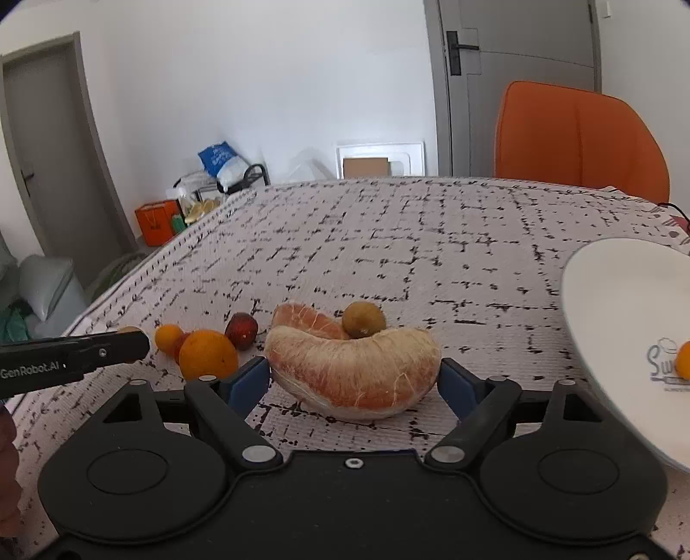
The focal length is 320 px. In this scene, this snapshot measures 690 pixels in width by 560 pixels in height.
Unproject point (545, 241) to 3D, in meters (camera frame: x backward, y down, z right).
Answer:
(-0.263, -0.042, 0.179)

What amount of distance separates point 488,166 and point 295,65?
114.3 cm

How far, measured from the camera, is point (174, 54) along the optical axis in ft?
4.680

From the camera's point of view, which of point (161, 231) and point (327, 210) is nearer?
point (327, 210)

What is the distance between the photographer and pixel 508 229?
287 mm

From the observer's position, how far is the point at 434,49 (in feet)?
3.881

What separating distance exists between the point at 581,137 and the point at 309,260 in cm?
68.6

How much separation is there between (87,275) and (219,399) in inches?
109.79

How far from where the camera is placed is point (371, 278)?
0.250 meters

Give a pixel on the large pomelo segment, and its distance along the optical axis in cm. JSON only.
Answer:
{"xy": [354, 368], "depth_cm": 11.9}

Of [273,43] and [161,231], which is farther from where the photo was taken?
[161,231]

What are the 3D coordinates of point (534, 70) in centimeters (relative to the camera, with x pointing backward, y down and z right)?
(-109.7, -102.1, 85.5)

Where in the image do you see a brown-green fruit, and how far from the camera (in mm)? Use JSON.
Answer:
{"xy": [363, 319], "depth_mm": 191}

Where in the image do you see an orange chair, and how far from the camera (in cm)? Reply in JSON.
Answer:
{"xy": [578, 138], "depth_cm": 53.9}

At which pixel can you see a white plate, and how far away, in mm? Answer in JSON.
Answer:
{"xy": [617, 310], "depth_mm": 170}

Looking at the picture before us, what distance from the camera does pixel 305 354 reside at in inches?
4.92

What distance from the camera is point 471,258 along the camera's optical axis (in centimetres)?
25.3

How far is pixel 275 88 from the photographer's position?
1.503 m

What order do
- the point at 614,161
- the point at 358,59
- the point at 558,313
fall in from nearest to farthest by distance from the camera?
the point at 558,313, the point at 614,161, the point at 358,59

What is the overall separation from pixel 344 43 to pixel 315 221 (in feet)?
4.805

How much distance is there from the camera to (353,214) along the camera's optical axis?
359mm
